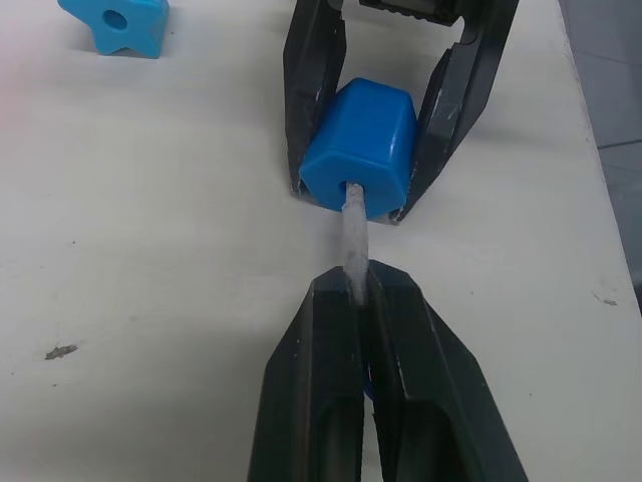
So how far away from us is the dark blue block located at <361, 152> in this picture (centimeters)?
10.4 centimeters
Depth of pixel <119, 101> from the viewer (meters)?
0.137 meters
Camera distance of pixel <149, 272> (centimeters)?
11.0 centimeters
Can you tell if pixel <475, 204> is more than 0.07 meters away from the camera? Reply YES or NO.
YES
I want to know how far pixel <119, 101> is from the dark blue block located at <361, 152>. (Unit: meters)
0.091 meters
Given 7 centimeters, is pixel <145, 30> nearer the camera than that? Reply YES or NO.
NO
